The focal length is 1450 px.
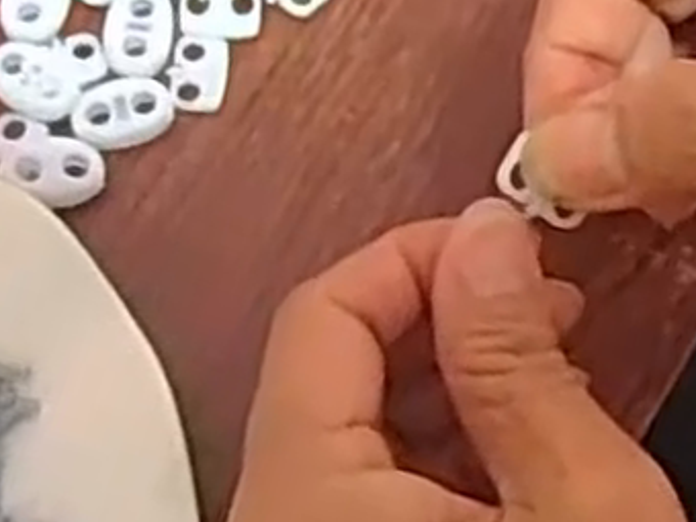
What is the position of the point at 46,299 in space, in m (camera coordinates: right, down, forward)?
(-0.061, 0.008, 0.290)

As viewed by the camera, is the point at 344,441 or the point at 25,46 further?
the point at 25,46

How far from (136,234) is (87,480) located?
60 mm

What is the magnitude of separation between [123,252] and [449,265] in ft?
0.302

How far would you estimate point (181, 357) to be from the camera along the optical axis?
12.05 inches

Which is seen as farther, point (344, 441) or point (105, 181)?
point (105, 181)

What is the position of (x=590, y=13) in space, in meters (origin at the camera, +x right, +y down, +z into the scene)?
(0.042, -0.043, 0.254)

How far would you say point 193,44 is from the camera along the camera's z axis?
0.329m

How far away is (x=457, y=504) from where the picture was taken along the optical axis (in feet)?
0.762

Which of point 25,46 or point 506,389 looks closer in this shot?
point 506,389

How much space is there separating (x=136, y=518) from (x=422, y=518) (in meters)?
0.071

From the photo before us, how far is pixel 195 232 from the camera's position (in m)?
0.317

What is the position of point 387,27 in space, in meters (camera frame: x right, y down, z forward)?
(0.009, -0.054, 0.336)

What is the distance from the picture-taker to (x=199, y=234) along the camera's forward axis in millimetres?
317

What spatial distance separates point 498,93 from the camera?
33.4 cm

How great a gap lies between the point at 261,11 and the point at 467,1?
49mm

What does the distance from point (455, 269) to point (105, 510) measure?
85 millimetres

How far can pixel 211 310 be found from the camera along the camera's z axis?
12.27 inches

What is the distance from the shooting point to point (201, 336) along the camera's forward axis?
0.309 meters

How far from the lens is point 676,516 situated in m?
0.226

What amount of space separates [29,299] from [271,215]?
5.9cm
